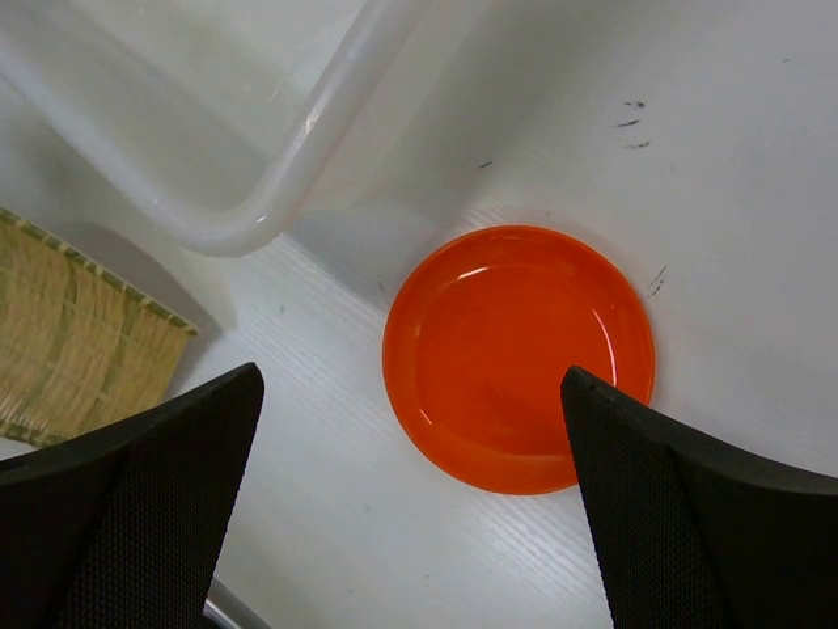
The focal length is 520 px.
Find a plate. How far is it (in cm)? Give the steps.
Pixel: (519, 355)
Edge pixels: (424, 455), (603, 257)
Apparent span = √((603 - 424)² + (455 - 257)²) = 267 px
True span ≈ 15.2 cm
Depth = focal length × true span / apparent span = 520 × 15.2 / 267 = 29.6 cm
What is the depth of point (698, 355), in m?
0.276
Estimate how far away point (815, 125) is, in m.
0.257
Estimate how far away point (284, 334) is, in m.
0.341
